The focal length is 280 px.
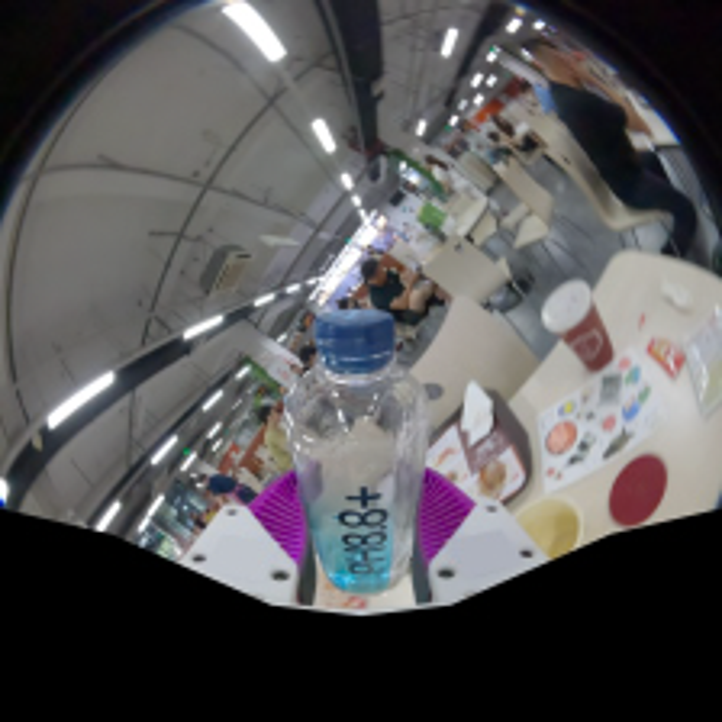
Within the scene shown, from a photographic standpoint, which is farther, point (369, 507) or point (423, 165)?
point (423, 165)

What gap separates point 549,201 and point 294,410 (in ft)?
6.776

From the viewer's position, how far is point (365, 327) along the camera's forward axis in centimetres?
8.8

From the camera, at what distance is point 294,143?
3.396 meters

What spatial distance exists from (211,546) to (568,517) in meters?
0.283

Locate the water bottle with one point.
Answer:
(356, 462)

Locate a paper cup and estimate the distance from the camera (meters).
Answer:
(578, 323), 0.280 meters

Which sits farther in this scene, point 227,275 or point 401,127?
point 401,127

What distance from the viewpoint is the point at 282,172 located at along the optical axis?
380.9 centimetres

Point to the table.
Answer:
(581, 507)

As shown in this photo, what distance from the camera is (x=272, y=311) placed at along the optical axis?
302.18 inches

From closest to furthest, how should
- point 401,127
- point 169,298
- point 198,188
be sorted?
point 198,188
point 169,298
point 401,127

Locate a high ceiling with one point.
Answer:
(162, 162)

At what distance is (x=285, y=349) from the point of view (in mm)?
7266

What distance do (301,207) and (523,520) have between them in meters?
6.421

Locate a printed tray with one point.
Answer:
(604, 420)

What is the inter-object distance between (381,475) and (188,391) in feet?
23.748

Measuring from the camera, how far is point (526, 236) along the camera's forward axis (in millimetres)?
1537

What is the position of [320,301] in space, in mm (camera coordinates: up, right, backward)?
(1657, -1201, -7873)

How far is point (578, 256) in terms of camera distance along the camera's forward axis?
1.607 metres

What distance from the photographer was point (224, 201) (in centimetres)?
316.1

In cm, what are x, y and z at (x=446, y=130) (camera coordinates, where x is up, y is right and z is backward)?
(603.4, 220.4, -525.6)
